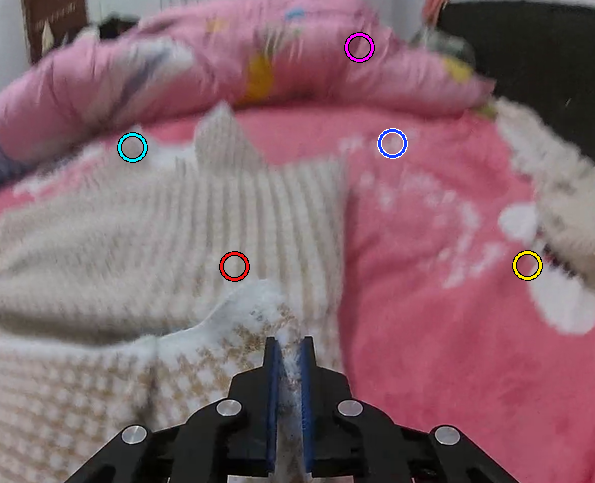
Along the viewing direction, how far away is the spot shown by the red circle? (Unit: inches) 9.0 inches
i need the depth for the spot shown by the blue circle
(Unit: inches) 20.5 inches
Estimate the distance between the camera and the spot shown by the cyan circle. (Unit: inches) 17.0 inches
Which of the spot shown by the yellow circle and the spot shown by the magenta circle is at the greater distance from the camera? the spot shown by the magenta circle
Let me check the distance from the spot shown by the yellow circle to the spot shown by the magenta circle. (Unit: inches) 25.5 inches
